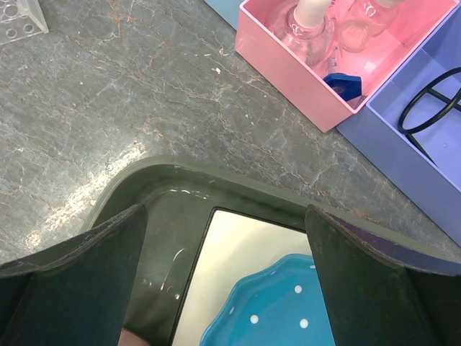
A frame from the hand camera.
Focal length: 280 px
### Which sideways direction is toward the blue dotted plate near [274, 306] for the gripper, left or right? Answer in JSON.
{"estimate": "right"}

### Is the pink bin near [420, 16] to the right or left of the gripper in the image? Answer in JSON.
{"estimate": "right"}

### To get the pink bin near [420, 16] onto the blue dotted plate near [274, 306], is the required image direction down or up? Answer in JSON.
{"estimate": "down"}

